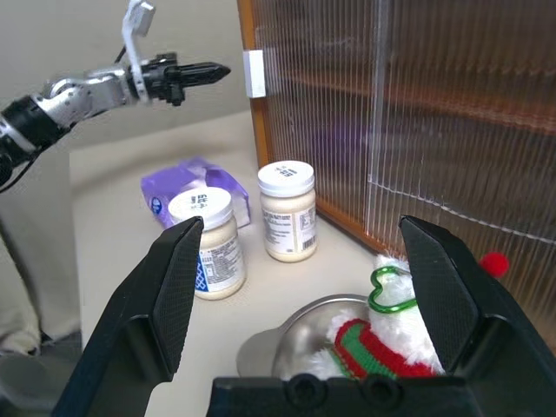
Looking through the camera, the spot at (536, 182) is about 20.4 cm away.
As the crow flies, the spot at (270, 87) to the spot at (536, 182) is 31.3 cm.
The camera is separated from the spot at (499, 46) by 19.9 cm.
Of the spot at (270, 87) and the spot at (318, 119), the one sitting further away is the spot at (270, 87).
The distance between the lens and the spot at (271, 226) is 34.1 cm.
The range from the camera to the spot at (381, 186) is 31.6 cm.
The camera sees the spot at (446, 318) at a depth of 7.8 cm.
